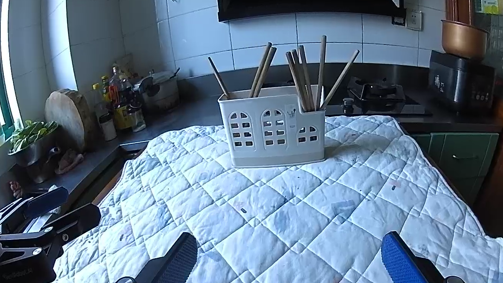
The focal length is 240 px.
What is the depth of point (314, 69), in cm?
108.4
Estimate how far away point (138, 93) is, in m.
0.827
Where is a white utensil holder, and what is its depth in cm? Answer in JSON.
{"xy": [268, 129], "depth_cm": 42.9}
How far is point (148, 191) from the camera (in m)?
0.427
